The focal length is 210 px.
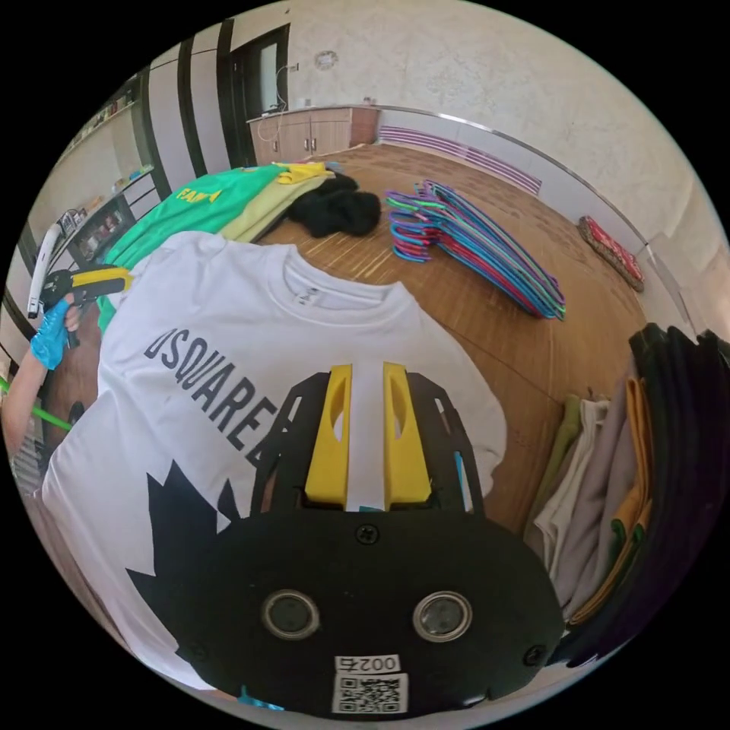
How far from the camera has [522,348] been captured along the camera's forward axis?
34.7 cm

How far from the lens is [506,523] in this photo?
0.212 m

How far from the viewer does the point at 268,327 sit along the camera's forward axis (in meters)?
0.301

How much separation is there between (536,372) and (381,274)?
13.96 inches

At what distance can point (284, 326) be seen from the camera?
0.304 m

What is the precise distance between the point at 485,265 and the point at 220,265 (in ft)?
1.815

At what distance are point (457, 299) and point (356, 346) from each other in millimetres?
234

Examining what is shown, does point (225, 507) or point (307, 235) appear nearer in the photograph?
point (225, 507)

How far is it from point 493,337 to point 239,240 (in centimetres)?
57.0

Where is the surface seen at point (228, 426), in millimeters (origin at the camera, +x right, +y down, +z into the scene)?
(-178, 74, 230)

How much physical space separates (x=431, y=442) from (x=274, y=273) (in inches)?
15.79

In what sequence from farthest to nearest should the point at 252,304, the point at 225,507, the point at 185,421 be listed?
1. the point at 252,304
2. the point at 185,421
3. the point at 225,507

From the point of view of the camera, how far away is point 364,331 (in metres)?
0.310

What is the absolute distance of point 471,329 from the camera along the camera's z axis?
0.350 m

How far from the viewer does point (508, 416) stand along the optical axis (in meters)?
0.285

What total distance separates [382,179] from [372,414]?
3.298 feet

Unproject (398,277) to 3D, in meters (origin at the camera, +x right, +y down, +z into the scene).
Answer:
(0.059, -0.175, 0.389)

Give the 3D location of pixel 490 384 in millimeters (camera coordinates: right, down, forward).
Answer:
(198, 27, 306)

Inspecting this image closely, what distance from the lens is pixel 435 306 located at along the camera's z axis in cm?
36.5

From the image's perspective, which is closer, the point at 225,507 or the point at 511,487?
the point at 225,507

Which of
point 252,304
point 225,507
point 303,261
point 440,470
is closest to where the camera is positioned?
point 440,470

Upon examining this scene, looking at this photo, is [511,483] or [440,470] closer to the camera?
[440,470]

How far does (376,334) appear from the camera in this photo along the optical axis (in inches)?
12.26
